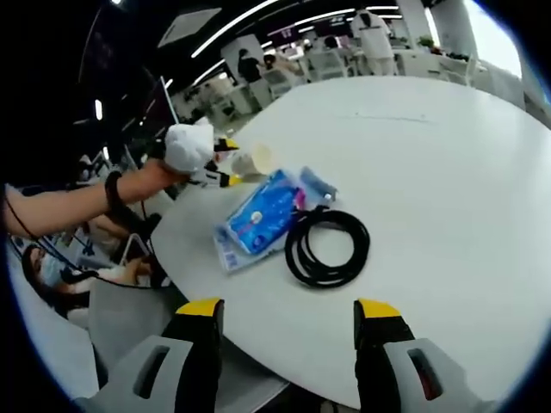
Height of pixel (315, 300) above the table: 0 millimetres.
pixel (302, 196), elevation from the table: 25 millimetres.
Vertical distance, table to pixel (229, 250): 15 millimetres.
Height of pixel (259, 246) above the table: 16 millimetres.
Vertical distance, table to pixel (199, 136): 173 millimetres.
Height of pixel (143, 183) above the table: 173 millimetres.
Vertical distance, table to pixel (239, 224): 33 millimetres.
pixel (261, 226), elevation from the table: 21 millimetres.
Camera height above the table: 216 millimetres.
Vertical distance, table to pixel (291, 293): 0 millimetres.
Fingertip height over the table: 89 millimetres.
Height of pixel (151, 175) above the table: 172 millimetres.
